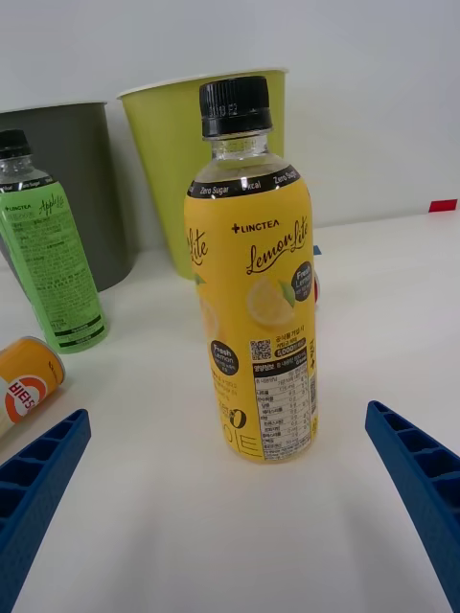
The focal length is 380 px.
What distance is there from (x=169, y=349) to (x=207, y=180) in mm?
229

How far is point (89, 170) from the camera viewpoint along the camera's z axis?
45.3cm

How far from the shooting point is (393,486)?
21.1 cm

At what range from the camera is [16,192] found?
12.07 inches

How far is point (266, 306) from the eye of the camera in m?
0.178

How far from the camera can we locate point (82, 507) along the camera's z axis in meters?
0.225

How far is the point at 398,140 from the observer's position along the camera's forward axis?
1.880ft

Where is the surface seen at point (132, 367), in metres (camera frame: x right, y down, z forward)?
(-0.089, 0.056, 0.348)

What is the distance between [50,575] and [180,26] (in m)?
0.590

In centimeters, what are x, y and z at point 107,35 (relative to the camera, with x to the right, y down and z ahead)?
(-16.0, -35.9, 49.1)

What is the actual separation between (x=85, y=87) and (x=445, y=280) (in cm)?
53.1

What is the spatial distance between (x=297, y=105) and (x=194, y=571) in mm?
568

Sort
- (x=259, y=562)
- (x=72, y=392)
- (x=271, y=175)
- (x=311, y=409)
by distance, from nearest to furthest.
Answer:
(x=271, y=175) → (x=259, y=562) → (x=311, y=409) → (x=72, y=392)

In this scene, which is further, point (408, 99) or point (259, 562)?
point (408, 99)

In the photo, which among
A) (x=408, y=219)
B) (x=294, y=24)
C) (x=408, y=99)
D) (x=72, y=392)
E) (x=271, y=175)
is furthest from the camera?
(x=408, y=219)

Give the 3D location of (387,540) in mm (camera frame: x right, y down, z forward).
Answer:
(80, 117, 186)

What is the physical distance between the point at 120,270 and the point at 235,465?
0.369m

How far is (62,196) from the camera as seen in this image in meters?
0.337

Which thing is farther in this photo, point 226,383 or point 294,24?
point 294,24

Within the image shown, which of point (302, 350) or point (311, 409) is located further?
point (311, 409)

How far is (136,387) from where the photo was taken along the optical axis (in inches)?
12.65

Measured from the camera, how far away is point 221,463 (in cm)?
24.1

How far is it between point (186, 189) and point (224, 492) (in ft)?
1.091
